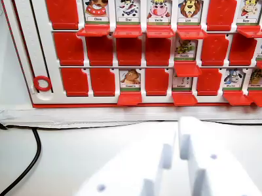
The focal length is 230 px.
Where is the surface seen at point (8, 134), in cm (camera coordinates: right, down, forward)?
(-15.3, 4.6, 30.4)

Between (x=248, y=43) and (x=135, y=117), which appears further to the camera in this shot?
(x=135, y=117)

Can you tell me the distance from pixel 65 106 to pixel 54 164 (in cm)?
7.3

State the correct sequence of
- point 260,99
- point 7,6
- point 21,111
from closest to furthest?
1. point 7,6
2. point 260,99
3. point 21,111

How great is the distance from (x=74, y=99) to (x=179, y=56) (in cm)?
13.6

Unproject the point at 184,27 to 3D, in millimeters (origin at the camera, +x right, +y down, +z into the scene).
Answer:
(56, -75, 236)

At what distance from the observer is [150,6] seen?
0.767 feet

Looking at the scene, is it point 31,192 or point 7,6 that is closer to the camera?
point 7,6

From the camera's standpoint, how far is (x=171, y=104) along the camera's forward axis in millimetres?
286

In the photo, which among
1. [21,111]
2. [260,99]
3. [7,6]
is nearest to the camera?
[7,6]

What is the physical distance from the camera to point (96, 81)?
10.71 inches

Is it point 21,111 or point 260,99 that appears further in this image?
point 21,111

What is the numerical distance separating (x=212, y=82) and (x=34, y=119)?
225 millimetres

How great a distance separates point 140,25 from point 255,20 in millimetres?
124

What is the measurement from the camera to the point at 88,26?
239 mm

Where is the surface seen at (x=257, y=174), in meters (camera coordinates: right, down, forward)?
(0.162, 0.099, 0.278)

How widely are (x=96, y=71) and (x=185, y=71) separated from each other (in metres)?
0.101

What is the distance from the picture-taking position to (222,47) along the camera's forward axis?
0.247 metres

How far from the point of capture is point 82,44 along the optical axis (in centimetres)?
25.1

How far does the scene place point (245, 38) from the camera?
0.241 m

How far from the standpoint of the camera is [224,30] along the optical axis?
0.236 meters

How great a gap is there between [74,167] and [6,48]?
18.4cm

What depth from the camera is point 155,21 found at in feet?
0.793
